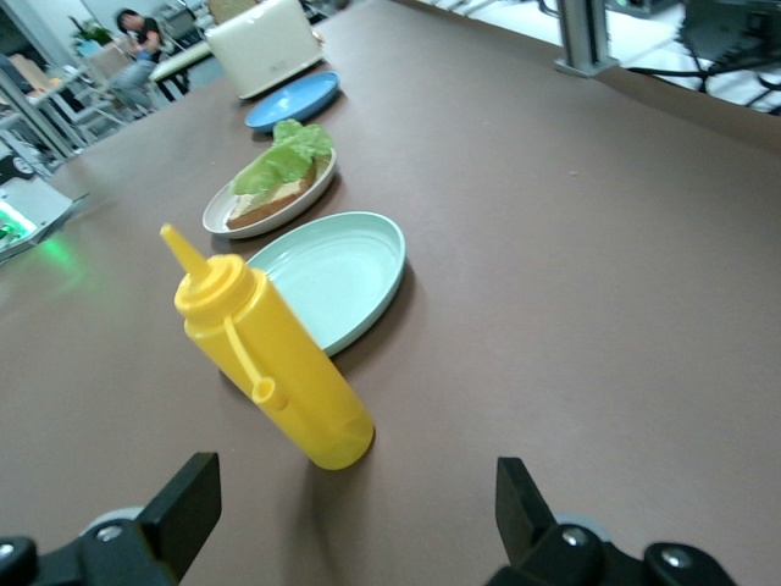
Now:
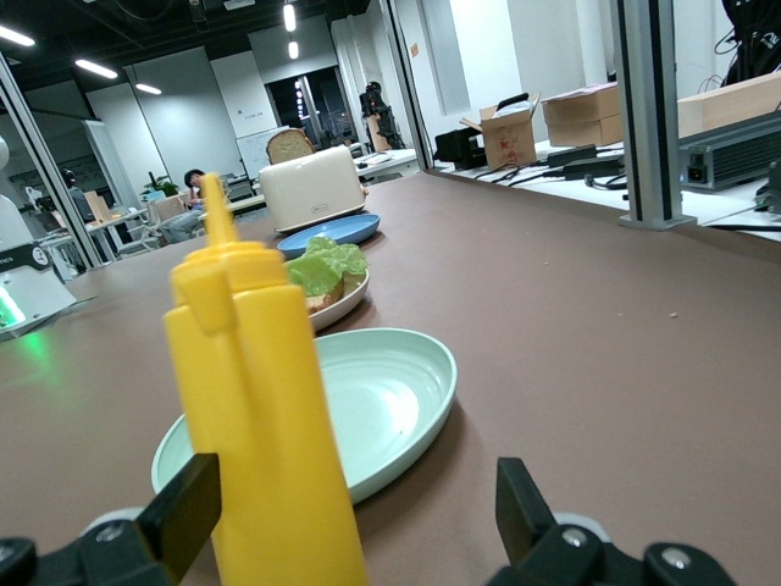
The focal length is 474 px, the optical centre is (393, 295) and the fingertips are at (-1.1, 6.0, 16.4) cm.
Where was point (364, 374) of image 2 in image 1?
[339, 250]
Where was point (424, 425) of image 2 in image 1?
[384, 289]
